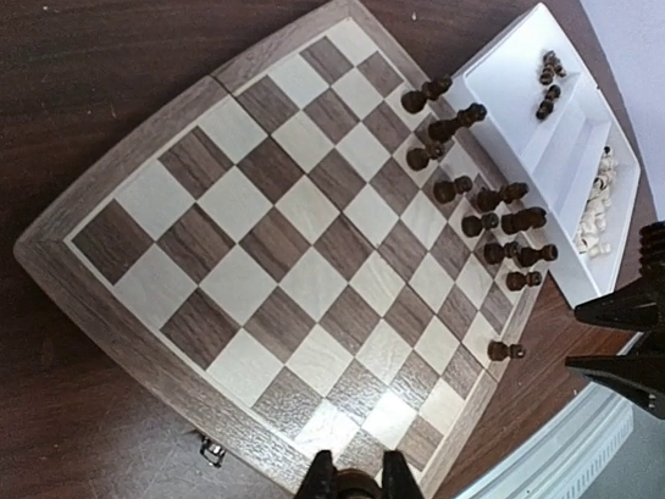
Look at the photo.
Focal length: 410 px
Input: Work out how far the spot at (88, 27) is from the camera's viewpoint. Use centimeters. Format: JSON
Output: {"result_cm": 20.7}
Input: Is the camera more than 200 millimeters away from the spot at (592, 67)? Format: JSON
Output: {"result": true}
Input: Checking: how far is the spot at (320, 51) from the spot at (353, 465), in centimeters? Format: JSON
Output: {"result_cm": 26.2}
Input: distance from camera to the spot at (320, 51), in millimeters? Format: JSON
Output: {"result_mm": 254}
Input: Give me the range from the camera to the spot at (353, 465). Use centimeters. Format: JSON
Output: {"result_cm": 21.9}
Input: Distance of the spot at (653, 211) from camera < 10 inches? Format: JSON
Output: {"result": false}
